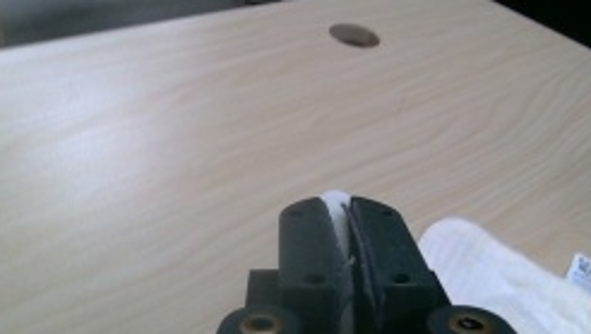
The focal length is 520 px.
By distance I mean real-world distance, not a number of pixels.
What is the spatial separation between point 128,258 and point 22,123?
130mm

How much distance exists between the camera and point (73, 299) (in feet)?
0.756

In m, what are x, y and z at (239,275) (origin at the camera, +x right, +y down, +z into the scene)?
(-0.028, 0.054, 0.258)

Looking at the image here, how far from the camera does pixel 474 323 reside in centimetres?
7.1

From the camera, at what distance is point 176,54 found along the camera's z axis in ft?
1.374

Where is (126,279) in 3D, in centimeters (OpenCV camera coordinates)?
(-8.1, 5.4, 24.4)

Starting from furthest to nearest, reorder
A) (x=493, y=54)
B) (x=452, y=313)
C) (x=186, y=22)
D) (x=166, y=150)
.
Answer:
(x=493, y=54) → (x=186, y=22) → (x=166, y=150) → (x=452, y=313)

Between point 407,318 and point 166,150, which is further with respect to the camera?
point 166,150

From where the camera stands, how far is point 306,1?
54.8 cm

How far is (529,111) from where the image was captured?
1.472ft

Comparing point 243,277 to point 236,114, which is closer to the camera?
point 243,277

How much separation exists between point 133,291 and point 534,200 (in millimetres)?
264

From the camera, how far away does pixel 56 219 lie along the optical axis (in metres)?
0.265

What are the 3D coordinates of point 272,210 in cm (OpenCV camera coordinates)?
(-1.3, 2.5, 29.9)

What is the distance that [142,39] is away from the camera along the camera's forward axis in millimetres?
427

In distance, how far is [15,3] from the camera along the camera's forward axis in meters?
1.706

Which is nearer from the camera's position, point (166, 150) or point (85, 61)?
point (166, 150)

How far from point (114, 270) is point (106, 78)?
0.582 feet

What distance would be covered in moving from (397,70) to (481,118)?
84mm

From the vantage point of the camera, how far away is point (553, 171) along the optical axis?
383mm

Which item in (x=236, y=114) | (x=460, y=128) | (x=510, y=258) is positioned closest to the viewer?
(x=510, y=258)

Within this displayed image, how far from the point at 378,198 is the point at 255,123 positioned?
100 millimetres

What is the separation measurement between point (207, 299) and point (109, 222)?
0.071 metres
